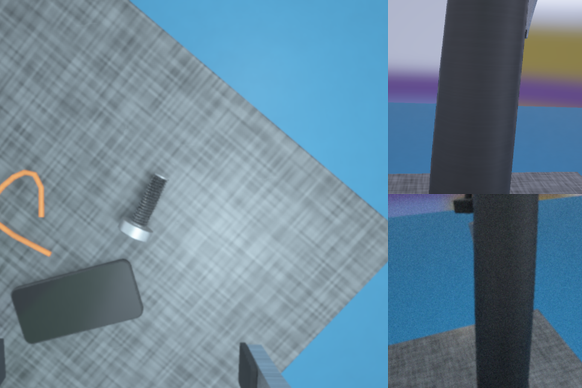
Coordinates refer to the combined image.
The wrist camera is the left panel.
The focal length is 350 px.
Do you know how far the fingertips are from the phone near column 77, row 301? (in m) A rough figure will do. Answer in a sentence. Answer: Right now, the phone near column 77, row 301 is 0.32 metres from the gripper tips.
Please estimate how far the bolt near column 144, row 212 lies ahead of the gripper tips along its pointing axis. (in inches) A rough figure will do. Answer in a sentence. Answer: Ignoring sideways offset, the bolt near column 144, row 212 is ahead of the fingertips along the gripper's axis by 11 inches.
